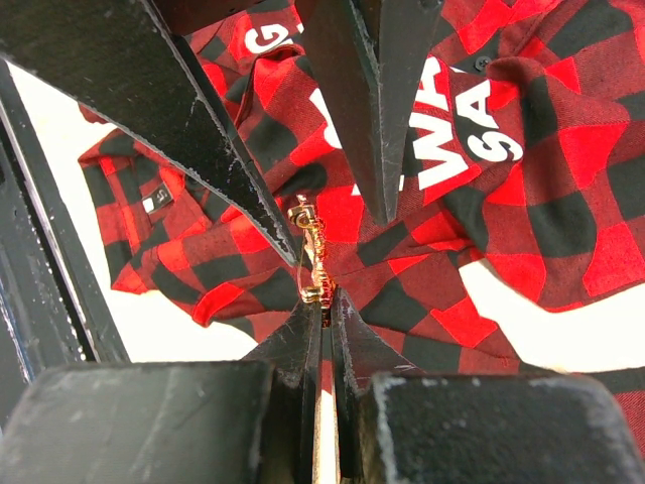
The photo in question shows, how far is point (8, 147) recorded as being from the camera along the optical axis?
1.368ft

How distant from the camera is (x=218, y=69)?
1.021 feet

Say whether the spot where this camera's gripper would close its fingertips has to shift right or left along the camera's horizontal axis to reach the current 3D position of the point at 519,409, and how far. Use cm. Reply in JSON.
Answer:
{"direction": "right", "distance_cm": 1.7}

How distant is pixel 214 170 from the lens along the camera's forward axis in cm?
8.9

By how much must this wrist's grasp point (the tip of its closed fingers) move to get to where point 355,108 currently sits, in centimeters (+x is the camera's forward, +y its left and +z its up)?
(-4.5, -0.8, 5.5)

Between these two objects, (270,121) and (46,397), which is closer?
(46,397)

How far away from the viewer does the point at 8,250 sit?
1.301 feet

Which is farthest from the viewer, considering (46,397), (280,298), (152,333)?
(152,333)

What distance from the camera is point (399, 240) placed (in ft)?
0.877

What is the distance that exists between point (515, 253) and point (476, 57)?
0.491 feet

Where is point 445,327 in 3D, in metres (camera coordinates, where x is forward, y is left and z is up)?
(0.277, -0.081, -0.055)

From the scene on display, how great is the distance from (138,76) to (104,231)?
342mm

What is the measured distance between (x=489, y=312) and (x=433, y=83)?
0.156 meters

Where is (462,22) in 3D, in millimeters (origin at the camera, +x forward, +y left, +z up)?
(293, -98, 168)

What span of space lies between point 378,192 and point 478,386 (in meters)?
0.094

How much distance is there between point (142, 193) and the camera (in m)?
0.363

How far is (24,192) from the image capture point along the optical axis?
0.403 m

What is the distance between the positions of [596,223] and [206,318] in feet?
0.908

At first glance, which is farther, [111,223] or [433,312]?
[111,223]

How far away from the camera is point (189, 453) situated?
0.029 meters

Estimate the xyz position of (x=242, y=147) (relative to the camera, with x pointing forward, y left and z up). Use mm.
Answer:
(90, 20, 23)

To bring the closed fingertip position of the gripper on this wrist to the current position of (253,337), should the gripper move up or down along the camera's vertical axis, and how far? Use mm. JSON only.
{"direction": "down", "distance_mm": 51}

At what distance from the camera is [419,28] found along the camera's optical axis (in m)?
0.082

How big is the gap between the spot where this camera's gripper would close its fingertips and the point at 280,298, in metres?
0.168

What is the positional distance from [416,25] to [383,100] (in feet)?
0.056

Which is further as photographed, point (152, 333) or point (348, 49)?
point (152, 333)

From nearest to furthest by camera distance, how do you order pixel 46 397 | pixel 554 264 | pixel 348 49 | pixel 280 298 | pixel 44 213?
pixel 46 397 < pixel 348 49 < pixel 554 264 < pixel 280 298 < pixel 44 213
